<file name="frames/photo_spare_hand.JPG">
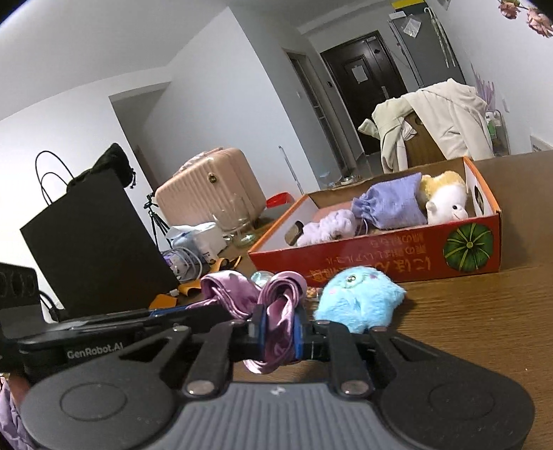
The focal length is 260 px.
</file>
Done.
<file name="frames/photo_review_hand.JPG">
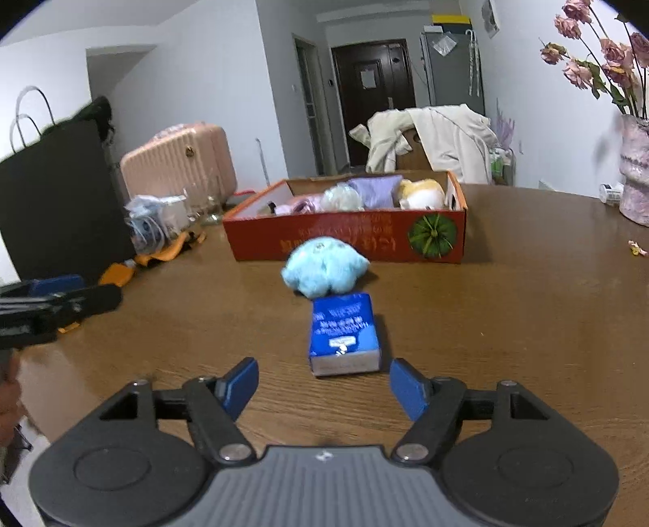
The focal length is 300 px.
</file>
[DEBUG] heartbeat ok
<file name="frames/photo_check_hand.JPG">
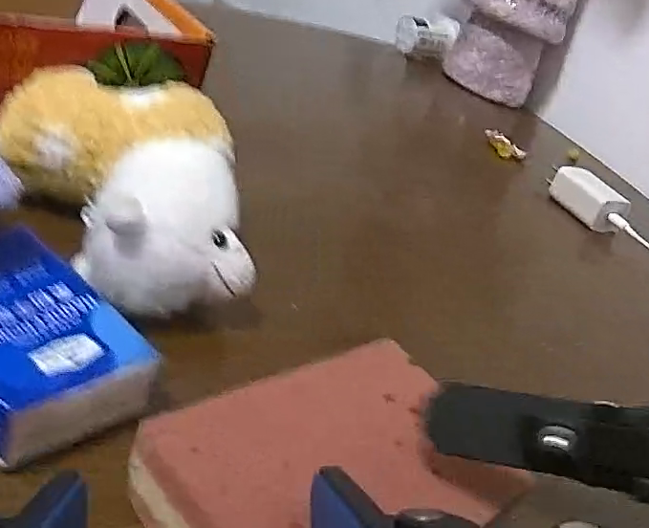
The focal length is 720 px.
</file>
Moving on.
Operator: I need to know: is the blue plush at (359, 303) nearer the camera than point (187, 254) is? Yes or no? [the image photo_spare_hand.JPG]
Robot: yes
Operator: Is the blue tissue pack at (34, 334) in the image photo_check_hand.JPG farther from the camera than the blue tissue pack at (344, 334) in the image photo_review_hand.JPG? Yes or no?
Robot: no
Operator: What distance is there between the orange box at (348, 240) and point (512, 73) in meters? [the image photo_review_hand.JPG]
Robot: 1.993
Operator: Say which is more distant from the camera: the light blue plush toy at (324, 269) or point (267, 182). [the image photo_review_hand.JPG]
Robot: point (267, 182)
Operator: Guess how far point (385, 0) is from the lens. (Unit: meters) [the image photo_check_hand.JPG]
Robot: 1.124
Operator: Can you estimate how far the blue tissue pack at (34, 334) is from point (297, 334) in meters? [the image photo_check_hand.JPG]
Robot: 0.118
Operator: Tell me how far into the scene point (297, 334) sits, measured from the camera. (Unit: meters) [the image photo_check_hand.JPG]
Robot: 0.283
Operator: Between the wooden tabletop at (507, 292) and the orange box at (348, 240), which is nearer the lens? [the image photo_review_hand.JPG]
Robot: wooden tabletop
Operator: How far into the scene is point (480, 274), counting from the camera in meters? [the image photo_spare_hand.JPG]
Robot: 0.219
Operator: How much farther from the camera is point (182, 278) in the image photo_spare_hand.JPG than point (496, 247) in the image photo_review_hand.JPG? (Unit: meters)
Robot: 0.277
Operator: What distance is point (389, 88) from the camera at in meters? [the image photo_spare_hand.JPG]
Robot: 3.779
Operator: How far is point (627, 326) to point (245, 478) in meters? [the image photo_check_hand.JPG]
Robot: 0.323
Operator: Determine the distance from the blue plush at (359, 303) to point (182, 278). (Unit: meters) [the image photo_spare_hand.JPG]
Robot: 0.523
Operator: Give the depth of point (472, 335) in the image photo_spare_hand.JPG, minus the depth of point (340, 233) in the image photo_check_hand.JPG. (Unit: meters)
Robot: -0.207
